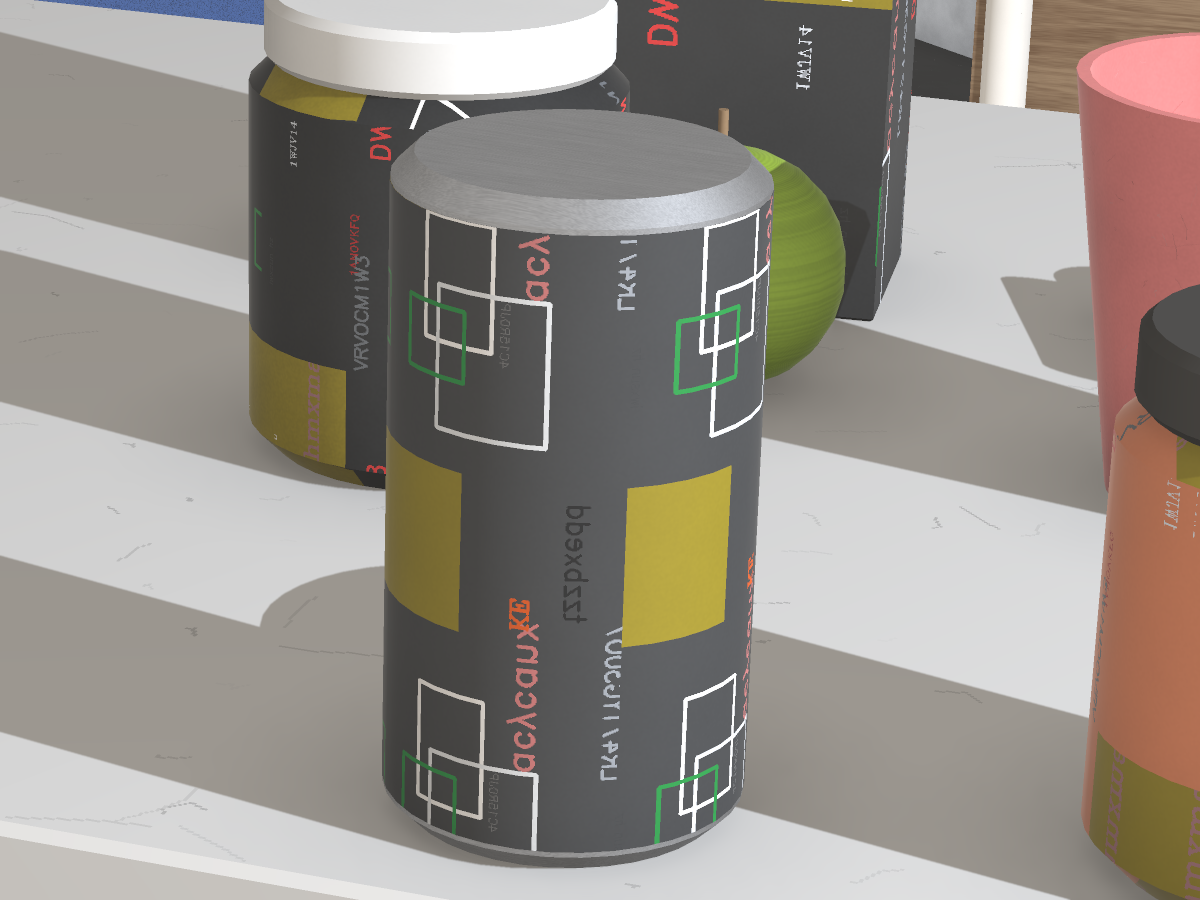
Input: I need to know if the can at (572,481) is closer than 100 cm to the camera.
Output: yes
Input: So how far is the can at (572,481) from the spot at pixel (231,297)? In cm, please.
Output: 34.5 cm
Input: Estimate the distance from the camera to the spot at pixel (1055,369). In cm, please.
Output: 90.8 cm
